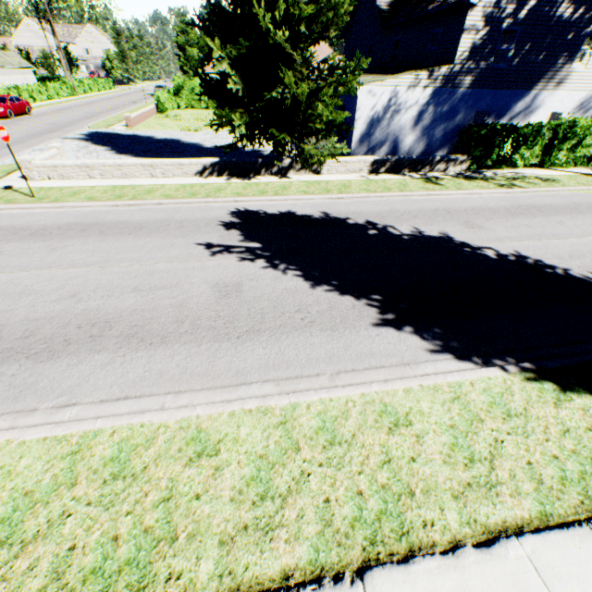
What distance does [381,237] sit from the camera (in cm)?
917

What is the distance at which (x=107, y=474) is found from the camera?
11.7ft

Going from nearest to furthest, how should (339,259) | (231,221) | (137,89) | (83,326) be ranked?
(83,326) < (339,259) < (231,221) < (137,89)

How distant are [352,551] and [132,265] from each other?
732cm

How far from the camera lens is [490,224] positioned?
1019 centimetres

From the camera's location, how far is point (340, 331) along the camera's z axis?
5801 mm

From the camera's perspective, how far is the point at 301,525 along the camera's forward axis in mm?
3215

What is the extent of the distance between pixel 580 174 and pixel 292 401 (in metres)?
20.2

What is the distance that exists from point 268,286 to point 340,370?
9.15 ft

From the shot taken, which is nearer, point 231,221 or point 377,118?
point 231,221

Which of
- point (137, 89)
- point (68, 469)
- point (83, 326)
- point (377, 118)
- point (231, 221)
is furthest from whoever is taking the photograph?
point (137, 89)

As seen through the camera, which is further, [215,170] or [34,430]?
[215,170]

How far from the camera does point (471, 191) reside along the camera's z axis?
12781 mm

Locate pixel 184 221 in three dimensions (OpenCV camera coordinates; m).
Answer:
(-3.67, -2.45, 9.76)

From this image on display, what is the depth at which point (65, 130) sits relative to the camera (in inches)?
879

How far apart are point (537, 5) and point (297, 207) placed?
54.2 feet

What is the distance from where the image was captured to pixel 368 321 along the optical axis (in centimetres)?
605

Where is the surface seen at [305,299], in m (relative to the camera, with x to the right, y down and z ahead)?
(0.22, 0.07, 6.58)

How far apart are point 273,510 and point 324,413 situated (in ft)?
4.44

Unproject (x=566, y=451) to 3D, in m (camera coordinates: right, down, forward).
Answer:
(3.59, 2.07, 3.92)

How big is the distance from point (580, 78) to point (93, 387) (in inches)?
1054

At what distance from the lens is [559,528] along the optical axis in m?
3.26

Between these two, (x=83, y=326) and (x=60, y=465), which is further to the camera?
(x=83, y=326)
